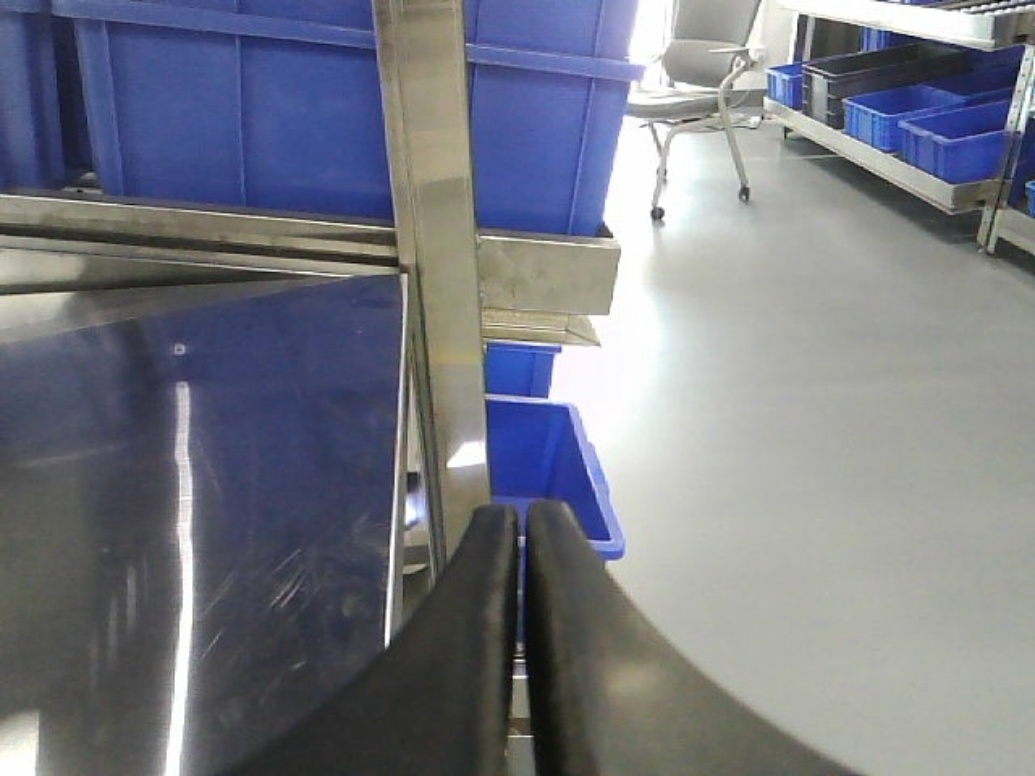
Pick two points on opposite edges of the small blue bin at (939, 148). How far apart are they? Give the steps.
Actual size ≈ 36.7 cm
Endpoints: (902, 155), (1006, 138)
Size in the image = sqrt((1006 - 902)^2 + (155 - 138)^2) = 105 px
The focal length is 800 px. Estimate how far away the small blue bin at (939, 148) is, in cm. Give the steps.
Distance = focal length * actual size / size in the image = 800 * 36.7 / 105 = 279.6 cm
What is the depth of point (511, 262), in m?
0.706
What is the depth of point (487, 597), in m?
0.088
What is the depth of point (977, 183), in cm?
278.1
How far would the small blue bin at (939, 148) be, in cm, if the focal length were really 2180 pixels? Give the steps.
Distance = focal length * actual size / size in the image = 2180 * 36.7 / 105 = 762.0 cm
